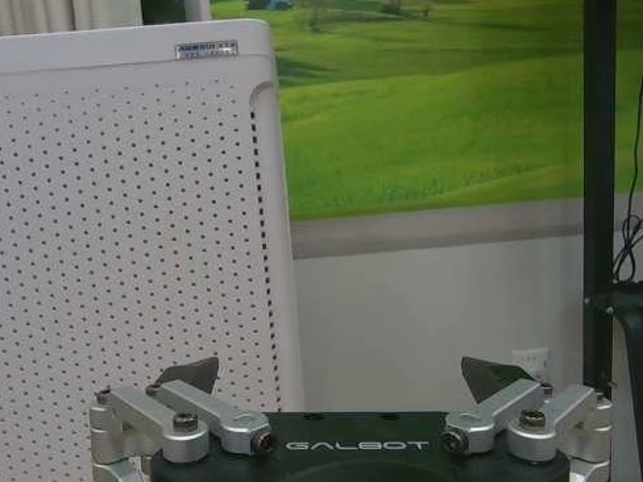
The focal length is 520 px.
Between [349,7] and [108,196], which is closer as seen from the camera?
[108,196]

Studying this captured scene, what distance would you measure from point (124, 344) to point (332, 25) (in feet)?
2.532

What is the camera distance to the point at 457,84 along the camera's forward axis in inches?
43.21

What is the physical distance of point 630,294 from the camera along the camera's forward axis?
1.047 meters

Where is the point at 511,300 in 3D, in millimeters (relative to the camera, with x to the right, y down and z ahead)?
(428, 136, 1172)

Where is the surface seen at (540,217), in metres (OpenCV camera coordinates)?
(0.481, -0.050, 1.146)

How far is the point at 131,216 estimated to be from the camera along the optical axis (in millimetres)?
594

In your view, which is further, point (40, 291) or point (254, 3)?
point (254, 3)

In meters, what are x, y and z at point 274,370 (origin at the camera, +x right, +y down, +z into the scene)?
(-0.057, 0.158, 0.630)

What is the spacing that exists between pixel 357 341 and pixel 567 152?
615 millimetres

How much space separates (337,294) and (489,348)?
1.214ft

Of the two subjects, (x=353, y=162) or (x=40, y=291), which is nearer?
(x=40, y=291)

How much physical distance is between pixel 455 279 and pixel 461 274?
0.061 ft

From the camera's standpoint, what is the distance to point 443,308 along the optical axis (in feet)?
3.837

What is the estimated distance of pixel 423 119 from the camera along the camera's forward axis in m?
1.106

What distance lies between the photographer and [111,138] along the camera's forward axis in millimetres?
582

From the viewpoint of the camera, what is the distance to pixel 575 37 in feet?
3.580

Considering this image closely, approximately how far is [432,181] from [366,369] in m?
0.447

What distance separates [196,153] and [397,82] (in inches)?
24.87

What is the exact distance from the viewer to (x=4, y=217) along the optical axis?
0.589 m

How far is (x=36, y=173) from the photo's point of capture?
1.914 ft
